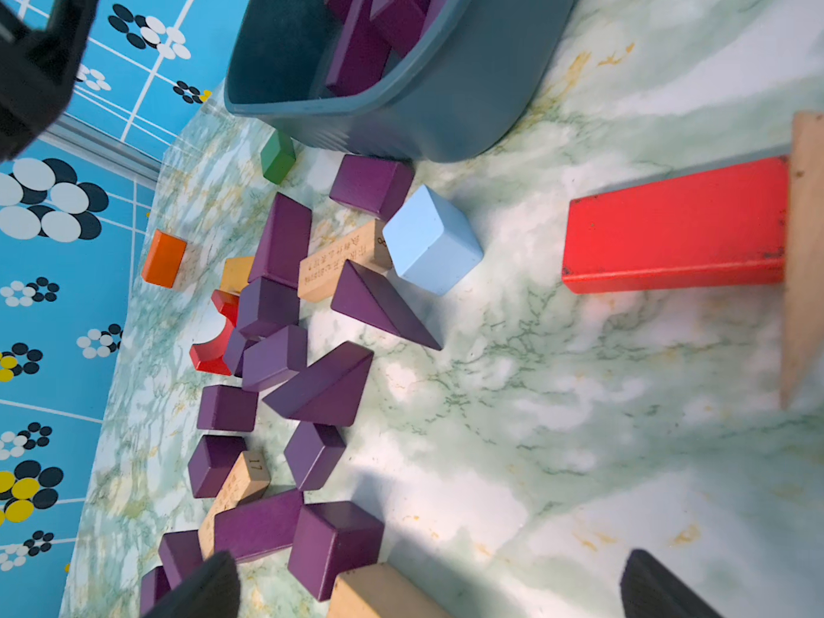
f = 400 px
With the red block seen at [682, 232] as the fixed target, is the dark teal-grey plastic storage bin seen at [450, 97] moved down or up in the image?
Down
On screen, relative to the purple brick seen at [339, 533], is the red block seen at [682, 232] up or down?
Up
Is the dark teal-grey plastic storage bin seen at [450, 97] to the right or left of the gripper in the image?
Right
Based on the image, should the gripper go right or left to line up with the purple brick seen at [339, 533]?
Left
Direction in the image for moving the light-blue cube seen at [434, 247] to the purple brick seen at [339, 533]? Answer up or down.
Down
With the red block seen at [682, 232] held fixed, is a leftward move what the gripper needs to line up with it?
No
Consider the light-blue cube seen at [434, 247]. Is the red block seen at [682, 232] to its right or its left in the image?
Right
